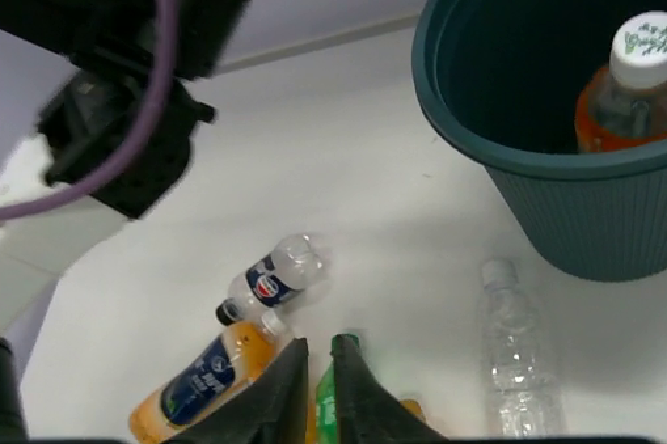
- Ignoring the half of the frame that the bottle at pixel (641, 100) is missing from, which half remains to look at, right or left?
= right
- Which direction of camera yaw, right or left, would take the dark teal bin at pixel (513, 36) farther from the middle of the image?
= left
